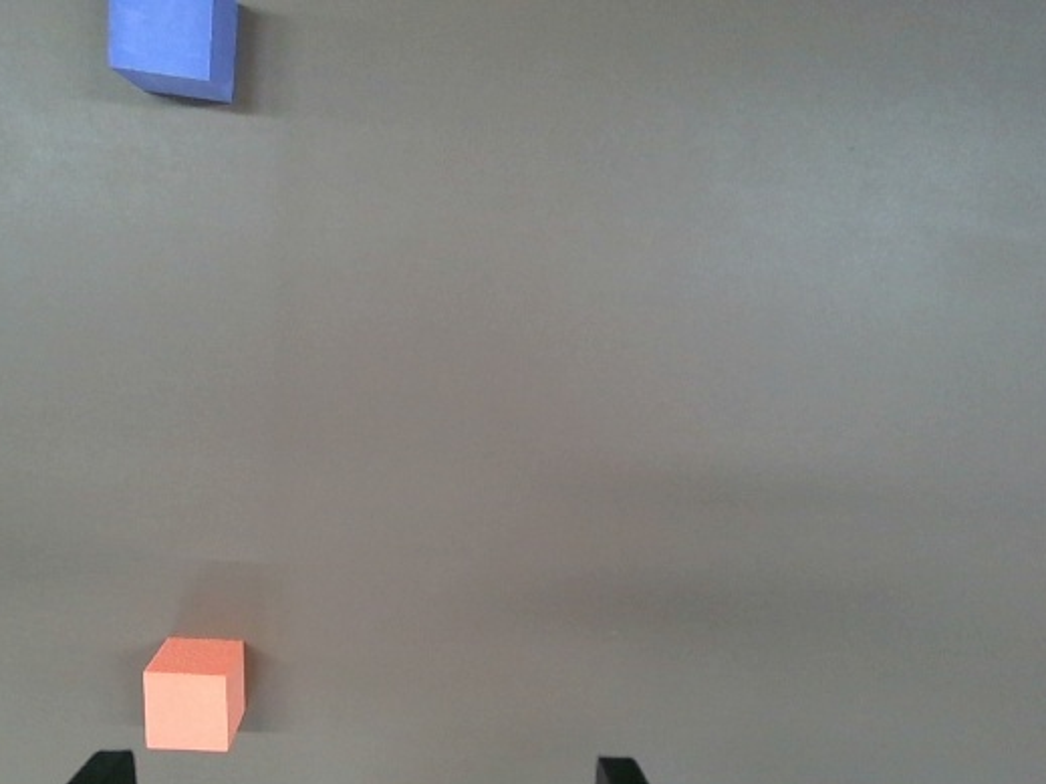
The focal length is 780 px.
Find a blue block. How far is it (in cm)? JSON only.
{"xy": [170, 45], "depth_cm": 45.0}
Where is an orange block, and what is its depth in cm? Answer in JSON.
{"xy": [192, 680], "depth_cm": 55.9}
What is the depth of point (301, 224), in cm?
53.3
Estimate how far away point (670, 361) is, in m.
0.561
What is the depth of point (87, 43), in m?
0.502
